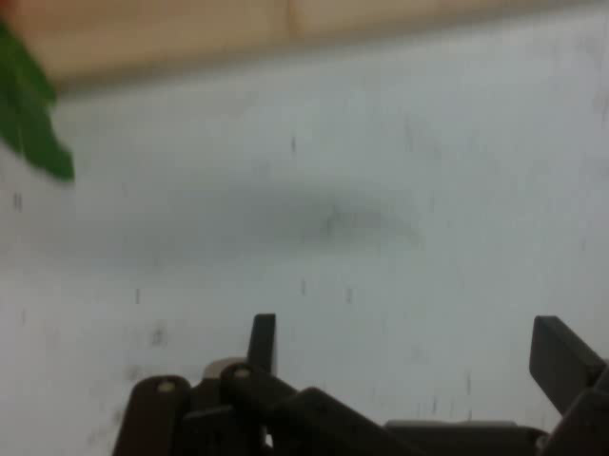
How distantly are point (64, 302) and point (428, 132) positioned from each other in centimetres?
22.6

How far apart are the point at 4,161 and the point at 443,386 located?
27.8 centimetres

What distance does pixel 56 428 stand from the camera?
1.053 feet

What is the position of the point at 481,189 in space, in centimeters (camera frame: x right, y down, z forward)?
(9.9, -2.1, 32.2)

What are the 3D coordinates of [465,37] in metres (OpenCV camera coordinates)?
(0.091, -0.108, 0.328)

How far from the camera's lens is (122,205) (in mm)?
328

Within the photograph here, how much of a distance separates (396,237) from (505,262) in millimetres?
61

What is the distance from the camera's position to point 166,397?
0.116m

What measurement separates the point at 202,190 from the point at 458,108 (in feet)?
0.498

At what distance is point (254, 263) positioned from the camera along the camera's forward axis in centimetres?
32.4

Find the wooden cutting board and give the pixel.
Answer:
(285, 28)

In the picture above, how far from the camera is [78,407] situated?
0.321 m

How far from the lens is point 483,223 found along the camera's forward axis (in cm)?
32.1

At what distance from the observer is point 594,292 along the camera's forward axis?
31.7cm

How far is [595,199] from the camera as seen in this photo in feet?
1.050
